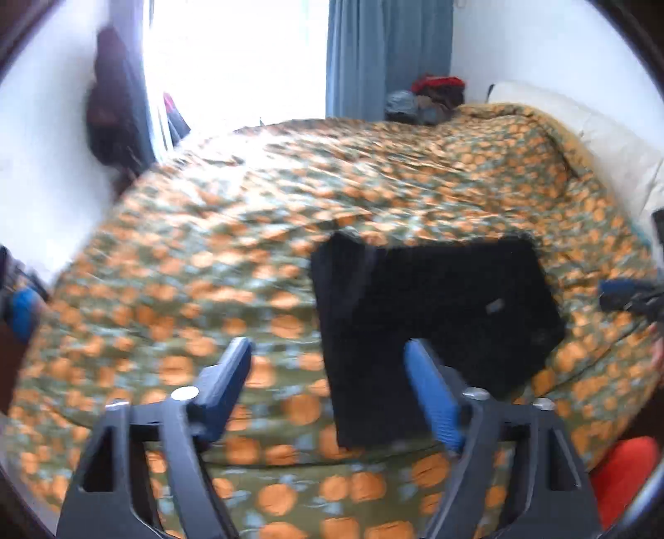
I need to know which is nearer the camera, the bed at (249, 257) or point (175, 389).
Point (175, 389)

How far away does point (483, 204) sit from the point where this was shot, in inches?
27.0 inches

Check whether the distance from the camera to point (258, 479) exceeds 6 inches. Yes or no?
Yes

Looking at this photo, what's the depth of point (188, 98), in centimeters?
209.5 centimeters

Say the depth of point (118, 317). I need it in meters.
0.351 meters

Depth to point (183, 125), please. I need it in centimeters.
244.5 centimeters

